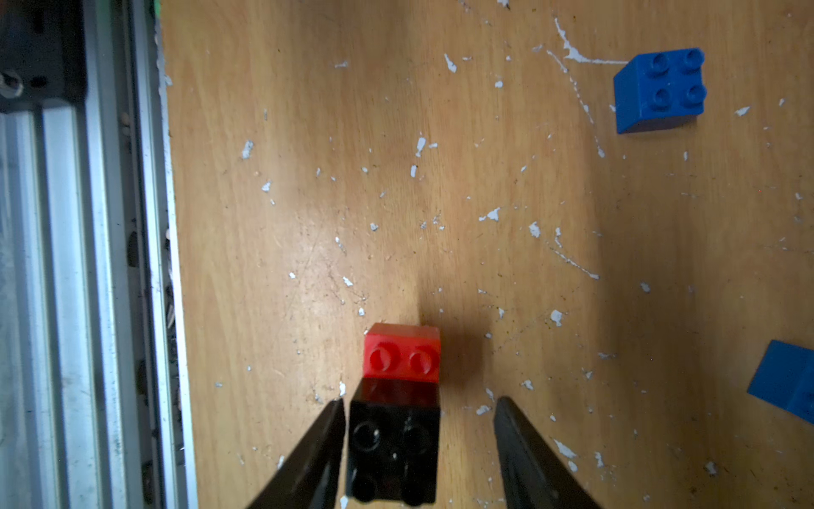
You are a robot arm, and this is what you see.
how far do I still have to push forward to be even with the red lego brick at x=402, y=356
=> 1.9 cm.
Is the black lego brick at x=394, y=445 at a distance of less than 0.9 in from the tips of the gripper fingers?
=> Yes.
